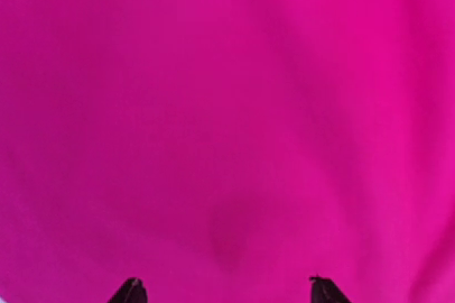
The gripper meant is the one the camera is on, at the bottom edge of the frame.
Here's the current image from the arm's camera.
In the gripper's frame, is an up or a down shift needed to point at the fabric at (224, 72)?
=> Up
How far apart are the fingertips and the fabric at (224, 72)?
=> About 2.7 inches
